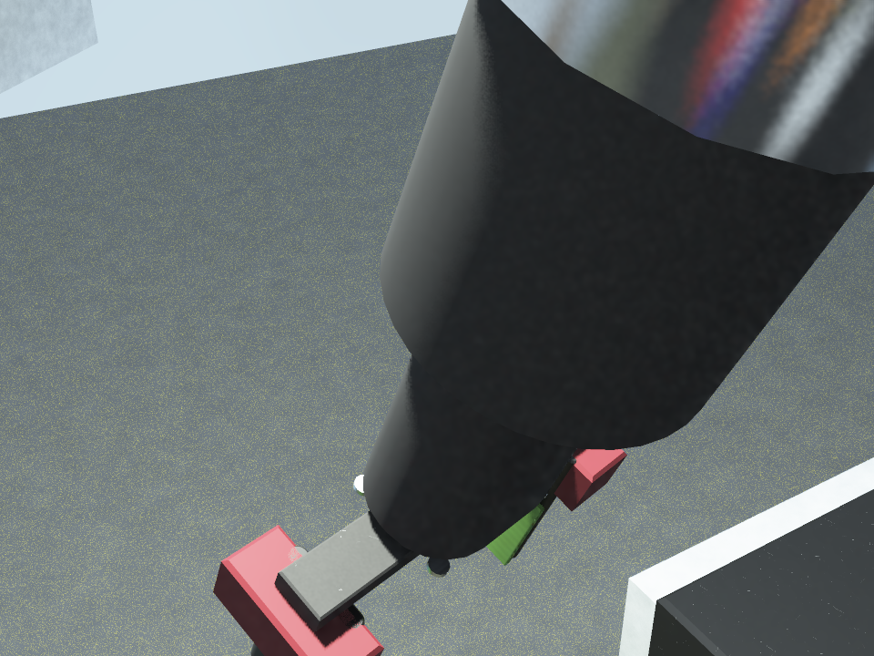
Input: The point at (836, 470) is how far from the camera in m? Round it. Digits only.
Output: 2.1
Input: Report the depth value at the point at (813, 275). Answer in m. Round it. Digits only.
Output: 2.8
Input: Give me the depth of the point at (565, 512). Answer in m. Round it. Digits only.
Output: 2.0
